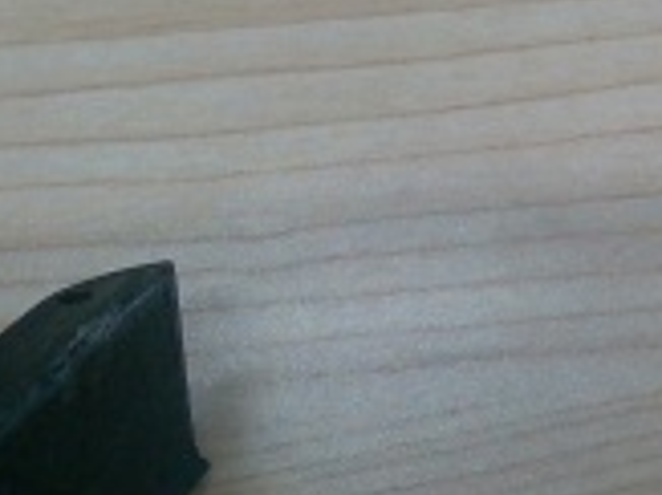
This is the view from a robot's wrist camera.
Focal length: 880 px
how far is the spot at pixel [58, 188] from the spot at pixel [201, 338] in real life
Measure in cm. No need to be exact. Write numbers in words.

three centimetres

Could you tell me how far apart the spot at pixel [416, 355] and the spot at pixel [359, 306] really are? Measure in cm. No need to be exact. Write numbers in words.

one centimetre

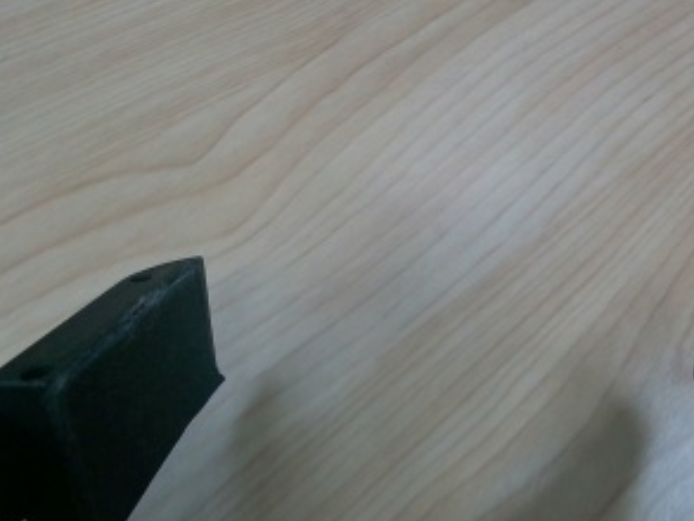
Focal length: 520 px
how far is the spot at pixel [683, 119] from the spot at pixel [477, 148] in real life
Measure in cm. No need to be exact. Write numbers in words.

six centimetres

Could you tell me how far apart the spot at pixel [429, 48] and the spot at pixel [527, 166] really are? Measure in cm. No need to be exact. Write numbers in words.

five centimetres

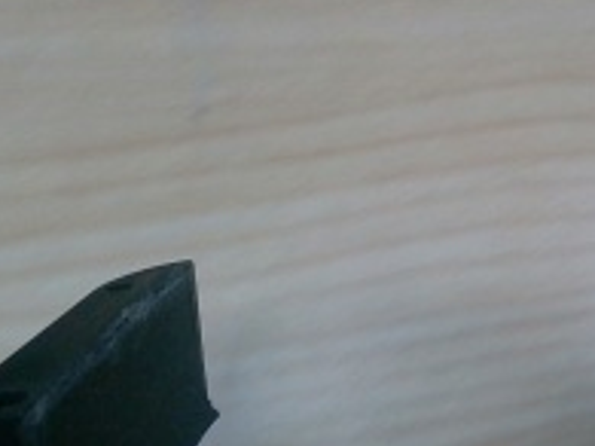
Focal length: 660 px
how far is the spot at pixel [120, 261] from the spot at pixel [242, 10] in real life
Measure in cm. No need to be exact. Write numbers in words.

eight centimetres

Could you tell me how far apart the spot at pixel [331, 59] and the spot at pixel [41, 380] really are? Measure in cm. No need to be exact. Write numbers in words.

twelve centimetres

